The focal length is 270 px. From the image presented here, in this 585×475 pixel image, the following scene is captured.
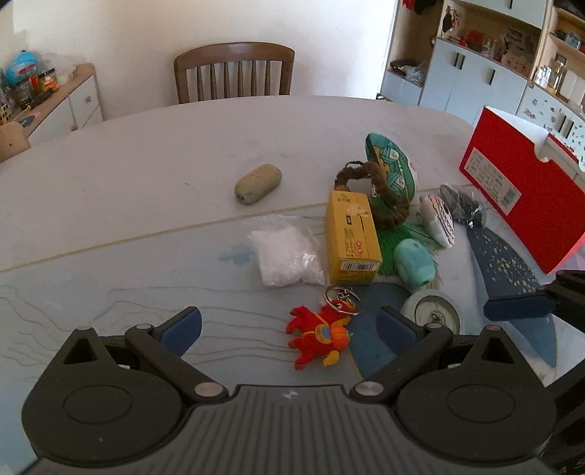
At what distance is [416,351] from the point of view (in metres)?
0.077

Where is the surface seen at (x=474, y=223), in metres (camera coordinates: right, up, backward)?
(0.196, 0.027, -0.247)

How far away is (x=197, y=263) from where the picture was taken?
191 mm

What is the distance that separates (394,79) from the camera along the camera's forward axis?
1.015 m

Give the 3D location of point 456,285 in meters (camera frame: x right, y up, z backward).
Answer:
(0.141, -0.030, -0.203)

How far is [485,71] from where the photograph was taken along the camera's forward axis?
2.420ft

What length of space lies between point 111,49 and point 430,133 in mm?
973

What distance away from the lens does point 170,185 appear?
0.244 meters

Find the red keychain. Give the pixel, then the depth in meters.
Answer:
[320, 334], 0.161 meters

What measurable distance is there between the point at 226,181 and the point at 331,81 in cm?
113.2

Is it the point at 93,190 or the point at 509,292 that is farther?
the point at 93,190

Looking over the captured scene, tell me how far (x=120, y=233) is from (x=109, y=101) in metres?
0.887

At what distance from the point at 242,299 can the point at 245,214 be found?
0.261 feet

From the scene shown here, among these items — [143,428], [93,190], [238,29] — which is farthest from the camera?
[238,29]

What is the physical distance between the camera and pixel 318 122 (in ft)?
1.222

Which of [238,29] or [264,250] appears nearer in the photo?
[264,250]

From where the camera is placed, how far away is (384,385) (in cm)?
6.3

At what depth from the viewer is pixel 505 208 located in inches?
10.64
